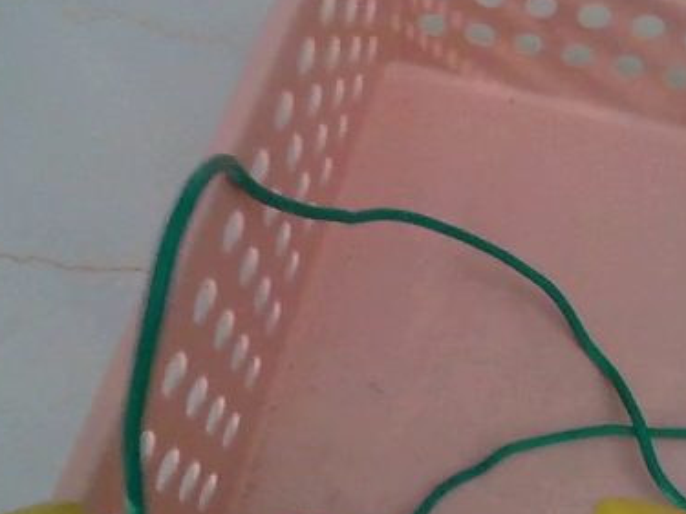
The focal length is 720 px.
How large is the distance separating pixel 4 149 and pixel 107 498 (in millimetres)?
155

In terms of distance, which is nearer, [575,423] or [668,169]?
[575,423]

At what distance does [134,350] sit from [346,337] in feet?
0.304

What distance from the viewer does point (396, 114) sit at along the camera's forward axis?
22.8cm

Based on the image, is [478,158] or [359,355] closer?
[359,355]

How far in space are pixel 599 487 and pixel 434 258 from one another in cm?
7.4

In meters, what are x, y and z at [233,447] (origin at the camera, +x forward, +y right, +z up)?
(0.171, -0.026, -0.046)

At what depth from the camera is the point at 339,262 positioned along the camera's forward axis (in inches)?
8.19

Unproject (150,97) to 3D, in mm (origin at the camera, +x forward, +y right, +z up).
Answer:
(237, -63, 52)

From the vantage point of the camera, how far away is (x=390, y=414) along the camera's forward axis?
0.190m

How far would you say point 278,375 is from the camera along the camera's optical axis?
194mm

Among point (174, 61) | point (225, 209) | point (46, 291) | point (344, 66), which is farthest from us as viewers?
point (174, 61)

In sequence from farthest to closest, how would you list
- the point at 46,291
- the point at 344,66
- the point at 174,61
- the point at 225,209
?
the point at 174,61
the point at 46,291
the point at 344,66
the point at 225,209

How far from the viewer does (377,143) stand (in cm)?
22.4

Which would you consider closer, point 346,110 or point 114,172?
point 346,110

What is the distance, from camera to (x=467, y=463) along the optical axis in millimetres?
185

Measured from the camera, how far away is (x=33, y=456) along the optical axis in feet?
0.623

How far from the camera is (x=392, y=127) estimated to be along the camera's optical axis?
0.741 feet

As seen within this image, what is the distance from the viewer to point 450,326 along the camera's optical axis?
0.200 metres

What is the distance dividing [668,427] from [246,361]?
0.112m

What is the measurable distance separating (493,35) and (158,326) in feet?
0.483

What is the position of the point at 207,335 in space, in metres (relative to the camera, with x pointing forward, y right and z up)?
(0.139, -0.026, -0.015)
